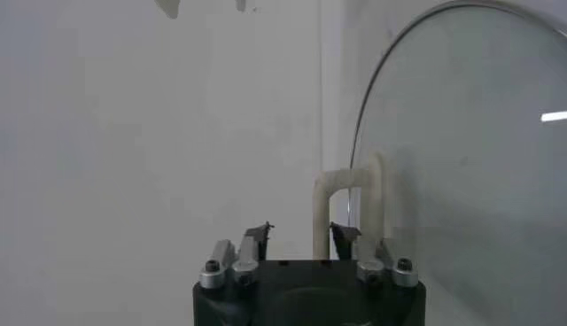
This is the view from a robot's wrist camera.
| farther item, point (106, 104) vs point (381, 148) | point (106, 104) |
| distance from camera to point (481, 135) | 13.6 centimetres |
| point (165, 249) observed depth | 51.7 centimetres |
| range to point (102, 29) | 51.9 centimetres |
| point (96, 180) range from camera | 50.8 centimetres |
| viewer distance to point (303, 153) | 55.0 centimetres |
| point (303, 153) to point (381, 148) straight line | 30.1 centimetres |
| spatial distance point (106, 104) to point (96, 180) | 13.5 centimetres |
